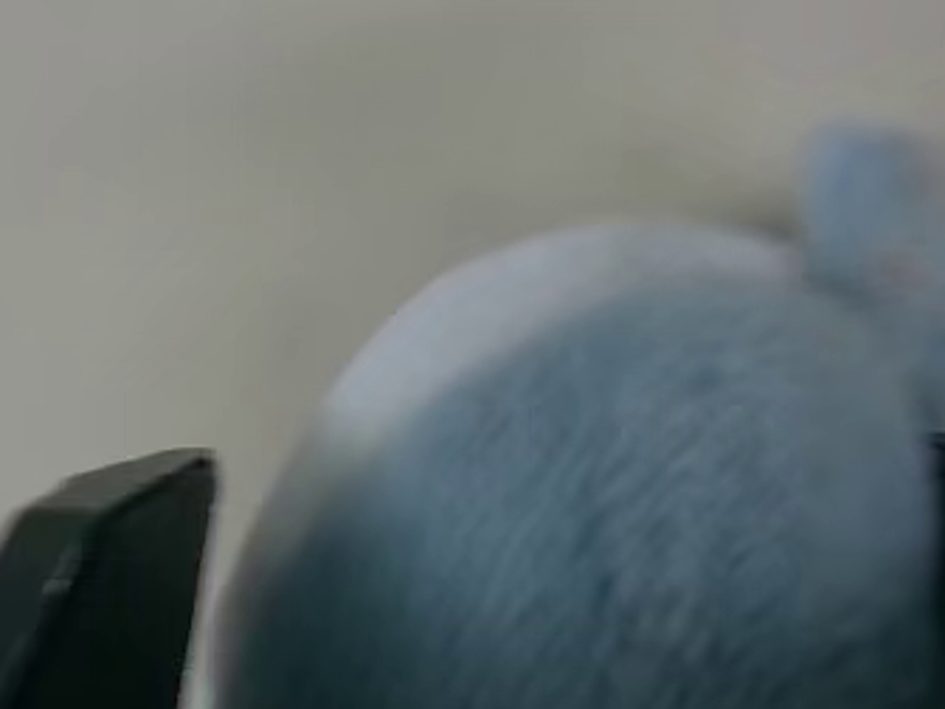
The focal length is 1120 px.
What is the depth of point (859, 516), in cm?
8.4
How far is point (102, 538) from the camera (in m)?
0.075
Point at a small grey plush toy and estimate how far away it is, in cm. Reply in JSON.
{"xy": [589, 704], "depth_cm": 8.0}
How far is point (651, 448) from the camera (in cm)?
8.3
